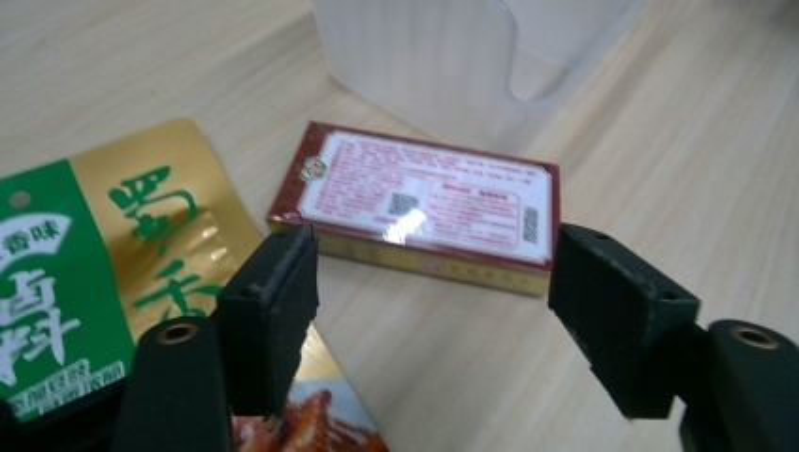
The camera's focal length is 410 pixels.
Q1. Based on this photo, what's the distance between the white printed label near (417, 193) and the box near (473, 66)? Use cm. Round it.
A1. roughly 6 cm

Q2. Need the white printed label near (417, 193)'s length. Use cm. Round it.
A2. roughly 10 cm

